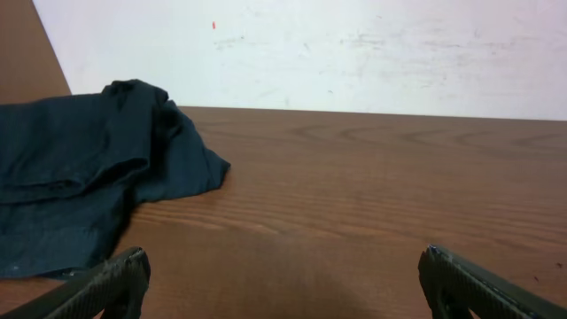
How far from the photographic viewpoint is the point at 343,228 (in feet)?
1.09

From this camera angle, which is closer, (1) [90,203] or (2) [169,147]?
(1) [90,203]

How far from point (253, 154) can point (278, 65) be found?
212 millimetres

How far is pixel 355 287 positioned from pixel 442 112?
1.543ft

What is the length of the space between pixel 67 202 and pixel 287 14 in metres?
0.45

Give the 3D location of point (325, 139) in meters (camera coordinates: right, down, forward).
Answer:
(0.069, -0.036, 0.509)

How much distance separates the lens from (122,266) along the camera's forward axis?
0.08 metres

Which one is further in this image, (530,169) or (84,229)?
(530,169)

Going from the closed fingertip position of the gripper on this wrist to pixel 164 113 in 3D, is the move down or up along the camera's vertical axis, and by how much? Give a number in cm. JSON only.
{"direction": "up", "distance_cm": 10.0}

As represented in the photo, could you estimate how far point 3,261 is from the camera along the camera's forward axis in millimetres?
259

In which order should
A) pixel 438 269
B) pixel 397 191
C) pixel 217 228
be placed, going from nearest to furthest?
pixel 438 269 → pixel 217 228 → pixel 397 191

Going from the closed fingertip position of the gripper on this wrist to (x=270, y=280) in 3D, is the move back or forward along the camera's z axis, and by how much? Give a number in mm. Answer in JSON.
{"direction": "forward", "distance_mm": 179}

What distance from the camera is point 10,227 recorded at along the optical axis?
279 mm

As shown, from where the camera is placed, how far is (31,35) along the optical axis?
21.71 inches

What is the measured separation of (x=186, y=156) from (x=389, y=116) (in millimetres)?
414

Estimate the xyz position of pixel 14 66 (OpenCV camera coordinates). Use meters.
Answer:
(-0.504, -0.173, 0.529)

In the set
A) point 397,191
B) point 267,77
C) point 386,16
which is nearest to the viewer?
point 397,191

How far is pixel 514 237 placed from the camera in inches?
12.65

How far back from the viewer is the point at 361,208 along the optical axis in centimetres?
36.0

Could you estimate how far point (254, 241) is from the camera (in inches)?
12.38

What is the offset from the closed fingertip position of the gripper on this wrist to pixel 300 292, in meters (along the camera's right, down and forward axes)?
(0.014, 0.089, 0.169)

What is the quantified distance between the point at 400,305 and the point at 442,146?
329 millimetres

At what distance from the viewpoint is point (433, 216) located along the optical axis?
348mm

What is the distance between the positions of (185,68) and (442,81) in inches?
20.41

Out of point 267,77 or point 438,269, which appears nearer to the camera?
point 438,269

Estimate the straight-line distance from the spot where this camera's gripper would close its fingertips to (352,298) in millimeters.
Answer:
197

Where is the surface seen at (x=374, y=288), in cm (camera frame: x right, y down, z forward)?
(8.2, 12.0, 26.8)
